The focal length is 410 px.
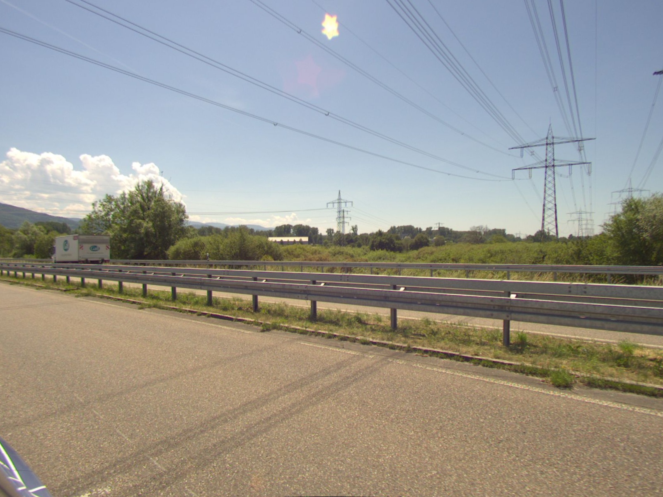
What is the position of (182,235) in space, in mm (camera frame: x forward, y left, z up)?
(64551, 23350, 1921)

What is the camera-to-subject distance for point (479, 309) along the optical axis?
19.9 ft

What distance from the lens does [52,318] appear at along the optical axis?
9.54m

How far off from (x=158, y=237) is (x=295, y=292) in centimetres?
6059

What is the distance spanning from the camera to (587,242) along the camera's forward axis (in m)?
35.7

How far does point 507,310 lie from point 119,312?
936 cm

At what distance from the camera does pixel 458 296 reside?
618cm

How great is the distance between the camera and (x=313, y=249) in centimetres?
6310

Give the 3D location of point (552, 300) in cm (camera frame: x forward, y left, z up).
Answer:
(601, -321, -74)

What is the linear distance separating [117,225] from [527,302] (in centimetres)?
8122

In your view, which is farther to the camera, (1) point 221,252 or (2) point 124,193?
(2) point 124,193

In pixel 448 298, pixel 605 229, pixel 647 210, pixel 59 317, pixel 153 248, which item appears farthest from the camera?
pixel 153 248

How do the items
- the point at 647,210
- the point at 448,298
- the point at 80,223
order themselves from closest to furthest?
the point at 448,298
the point at 647,210
the point at 80,223

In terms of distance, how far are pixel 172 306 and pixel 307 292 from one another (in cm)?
455

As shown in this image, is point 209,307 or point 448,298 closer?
point 448,298

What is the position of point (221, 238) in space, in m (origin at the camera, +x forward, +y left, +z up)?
(51.28, 13.67, 1.24)

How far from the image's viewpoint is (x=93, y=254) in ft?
114

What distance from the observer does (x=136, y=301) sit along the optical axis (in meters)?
12.2

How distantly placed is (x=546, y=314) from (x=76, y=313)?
1030 centimetres

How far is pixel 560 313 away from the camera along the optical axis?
17.6 ft

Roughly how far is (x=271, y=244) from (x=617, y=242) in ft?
126

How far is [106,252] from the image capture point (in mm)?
35457
